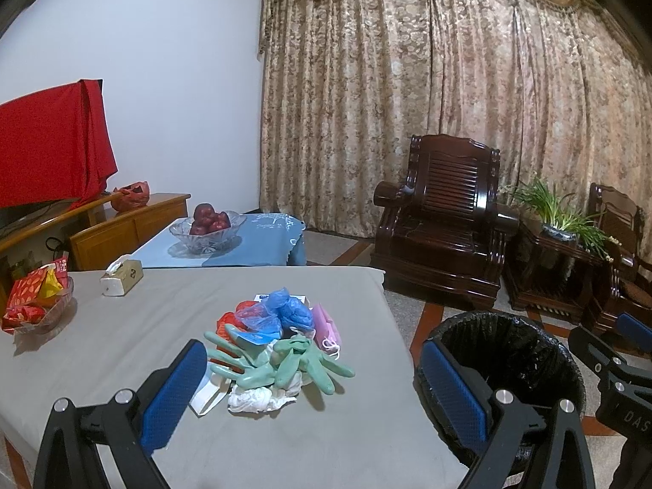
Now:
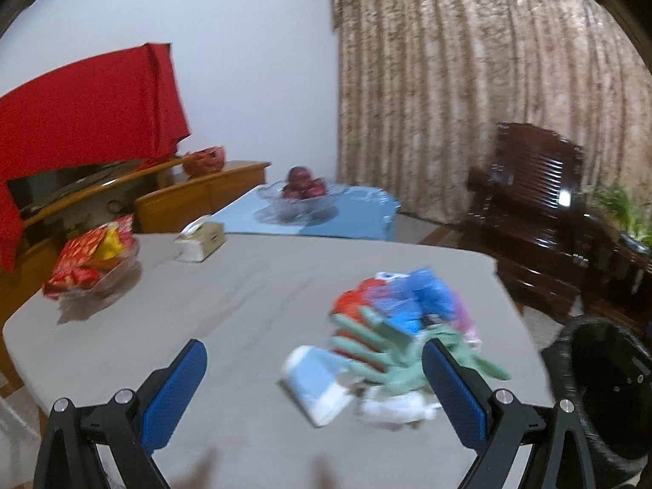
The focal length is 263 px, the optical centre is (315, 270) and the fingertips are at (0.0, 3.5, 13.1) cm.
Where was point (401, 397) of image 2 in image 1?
[251, 391]
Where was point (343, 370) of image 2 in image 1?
[213, 373]
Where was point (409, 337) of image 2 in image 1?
[258, 345]
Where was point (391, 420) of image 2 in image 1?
[247, 409]
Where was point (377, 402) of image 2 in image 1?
[236, 395]
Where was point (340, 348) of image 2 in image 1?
[212, 357]
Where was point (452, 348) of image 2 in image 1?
[302, 353]
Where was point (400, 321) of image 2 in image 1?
[263, 334]
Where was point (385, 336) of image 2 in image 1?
[239, 346]
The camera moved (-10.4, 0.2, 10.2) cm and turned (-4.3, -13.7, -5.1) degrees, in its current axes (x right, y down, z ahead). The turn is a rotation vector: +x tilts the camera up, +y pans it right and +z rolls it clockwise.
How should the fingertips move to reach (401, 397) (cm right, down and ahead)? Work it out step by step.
Same point in image 1: (251, 391)
Lens distortion: too large to triangulate
Depth by eye ≈ 23.0 cm
Right of the camera ≈ 8.5 cm
Down from the camera ≈ 12.7 cm
From the fingertips = (right, down, depth) - fingertips = (8.5, 12.7, 23.0) - (0.0, 3.5, 13.1) = (8.5, 9.2, 9.9) cm
If I closed now, would that point be between the fingertips? no
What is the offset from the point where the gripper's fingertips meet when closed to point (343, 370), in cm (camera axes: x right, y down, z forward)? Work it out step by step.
Same point in image 1: (213, 373)
Lens distortion: too large to triangulate
Depth by eye ≈ 27.2 cm
Right of the camera ≈ 3.0 cm
Down from the camera ≈ 10.9 cm
From the fingertips = (right, down, depth) - fingertips = (3.0, 10.9, 27.2) - (0.0, 3.5, 13.1) = (3.0, 7.4, 14.1) cm
If I closed now, would that point be between the fingertips? no
